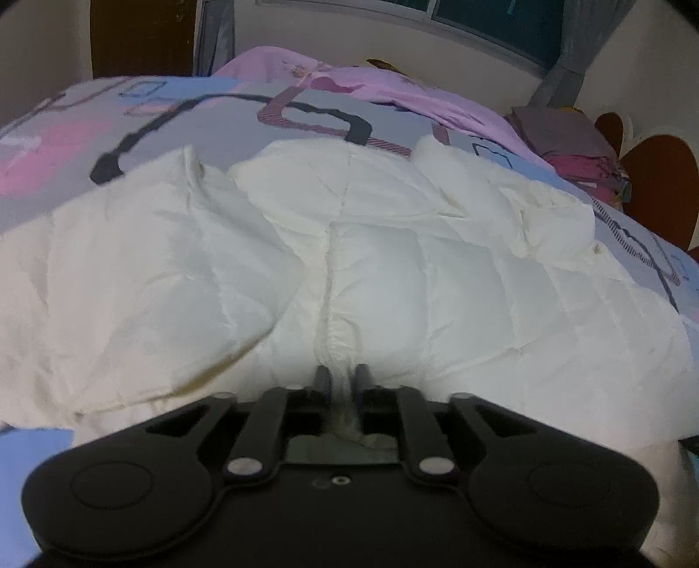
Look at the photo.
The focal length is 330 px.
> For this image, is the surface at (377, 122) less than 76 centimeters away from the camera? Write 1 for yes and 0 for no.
1
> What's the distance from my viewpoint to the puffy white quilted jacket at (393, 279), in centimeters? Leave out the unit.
17
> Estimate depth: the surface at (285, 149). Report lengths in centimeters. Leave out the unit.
23
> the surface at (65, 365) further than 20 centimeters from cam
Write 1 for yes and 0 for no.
0
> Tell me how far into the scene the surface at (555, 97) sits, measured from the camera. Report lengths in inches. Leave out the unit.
49
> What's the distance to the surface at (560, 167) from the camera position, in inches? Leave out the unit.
40
